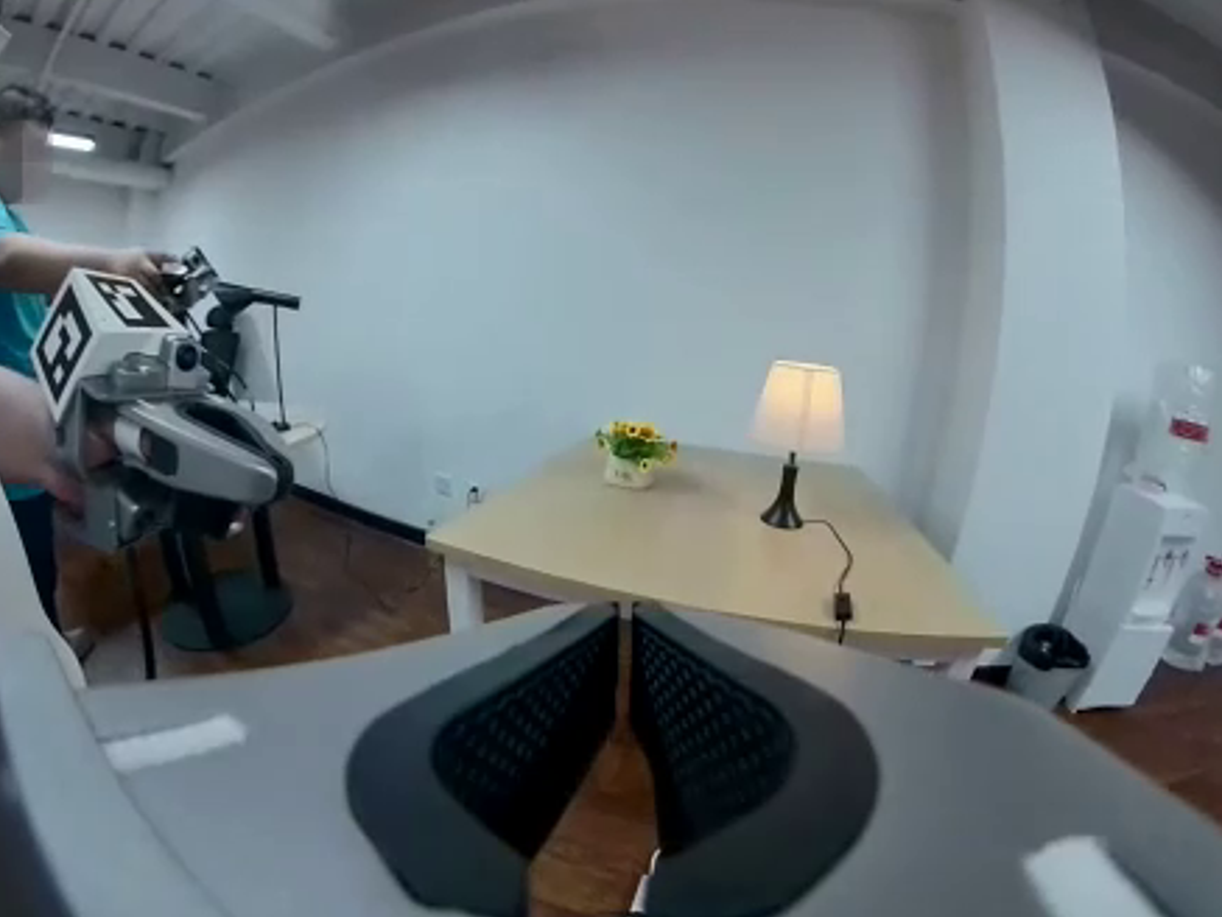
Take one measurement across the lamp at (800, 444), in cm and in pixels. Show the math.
Actual size ≈ 14.8 cm
Edge pixels: (767, 444), (840, 444)
Size in pixels = 840 - 767 = 73 px
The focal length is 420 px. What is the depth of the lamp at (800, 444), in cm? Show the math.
Distance = focal length * actual size / size in pixels = 420 * 14.8 / 73 = 85.2 cm
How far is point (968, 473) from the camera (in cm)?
114.7
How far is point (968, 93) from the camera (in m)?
1.08
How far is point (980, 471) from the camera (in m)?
1.10
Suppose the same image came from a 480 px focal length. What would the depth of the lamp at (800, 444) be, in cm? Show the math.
Distance = focal length * actual size / size in pixels = 480 * 14.8 / 73 = 97.3 cm
